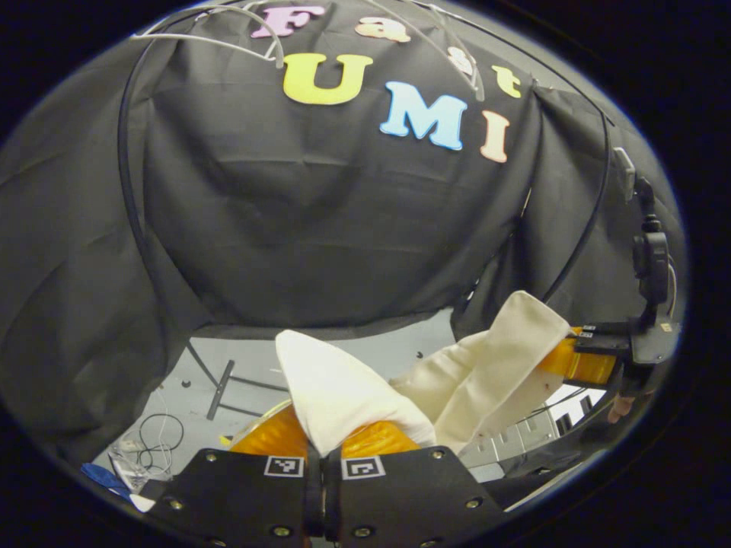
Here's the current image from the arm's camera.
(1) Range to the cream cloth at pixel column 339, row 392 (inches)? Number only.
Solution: 4.2
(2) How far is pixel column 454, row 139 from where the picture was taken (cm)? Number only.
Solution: 82.7
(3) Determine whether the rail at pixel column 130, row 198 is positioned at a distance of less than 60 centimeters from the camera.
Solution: Yes
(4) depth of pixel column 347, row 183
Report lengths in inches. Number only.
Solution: 33.0
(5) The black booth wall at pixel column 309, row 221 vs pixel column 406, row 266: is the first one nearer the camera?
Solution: Yes
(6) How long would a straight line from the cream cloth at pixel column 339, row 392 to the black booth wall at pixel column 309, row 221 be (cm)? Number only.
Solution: 86.6
